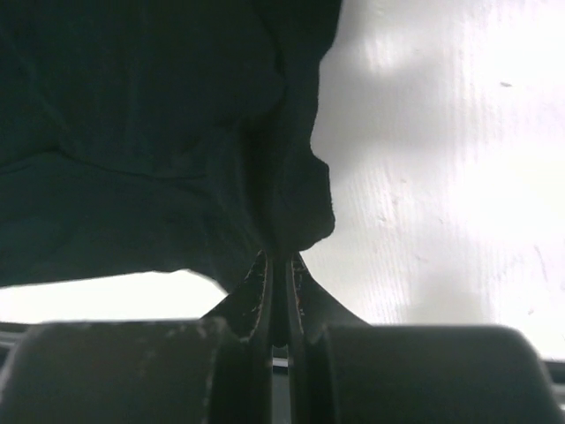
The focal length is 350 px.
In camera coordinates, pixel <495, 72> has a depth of 0.169m.
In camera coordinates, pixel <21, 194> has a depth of 0.280m.
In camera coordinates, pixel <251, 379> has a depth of 0.055m.
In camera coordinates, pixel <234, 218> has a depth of 0.234m.
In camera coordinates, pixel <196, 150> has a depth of 0.228m.
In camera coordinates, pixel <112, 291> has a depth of 0.350m.
